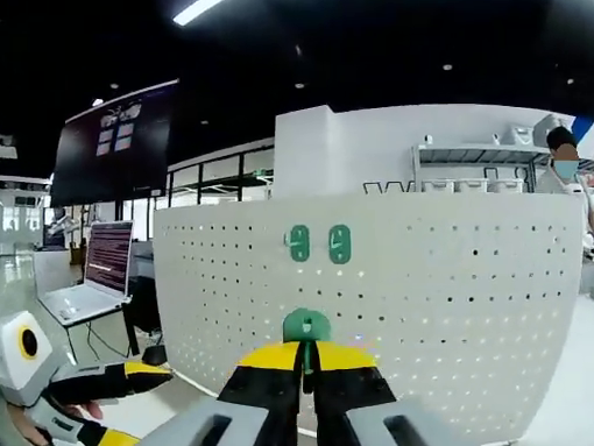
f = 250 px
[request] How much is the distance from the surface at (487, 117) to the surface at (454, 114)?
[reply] Around 0.42 m.
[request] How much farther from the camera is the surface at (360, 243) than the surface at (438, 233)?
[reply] It's 0.04 m farther away.
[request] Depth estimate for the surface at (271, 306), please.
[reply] Maybe 0.32 m.
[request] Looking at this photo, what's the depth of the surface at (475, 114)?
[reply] Roughly 2.07 m.
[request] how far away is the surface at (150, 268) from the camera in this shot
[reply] Depth: 2.53 m.
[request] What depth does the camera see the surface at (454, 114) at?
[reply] The camera is 2.19 m from the surface at (454, 114).
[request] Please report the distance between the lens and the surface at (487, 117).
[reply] Around 1.99 m.
